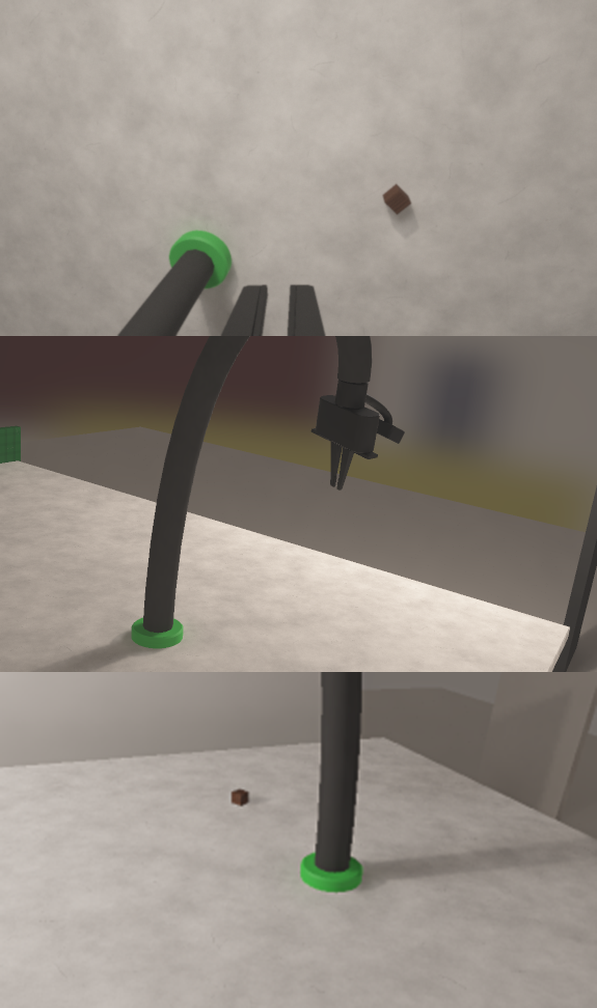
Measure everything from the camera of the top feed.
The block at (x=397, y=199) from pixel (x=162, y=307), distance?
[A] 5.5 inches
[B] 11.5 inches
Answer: [B] 11.5 inches
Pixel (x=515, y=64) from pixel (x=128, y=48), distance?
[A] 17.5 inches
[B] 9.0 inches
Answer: [A] 17.5 inches
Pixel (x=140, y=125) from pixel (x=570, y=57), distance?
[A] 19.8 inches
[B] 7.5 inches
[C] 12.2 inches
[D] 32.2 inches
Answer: [A] 19.8 inches
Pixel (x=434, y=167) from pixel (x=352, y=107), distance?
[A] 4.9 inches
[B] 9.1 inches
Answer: [A] 4.9 inches
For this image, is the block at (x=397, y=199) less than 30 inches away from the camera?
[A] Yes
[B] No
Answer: [A] Yes
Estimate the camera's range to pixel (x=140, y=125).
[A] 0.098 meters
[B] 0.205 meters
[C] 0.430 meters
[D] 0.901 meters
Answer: [C] 0.430 meters
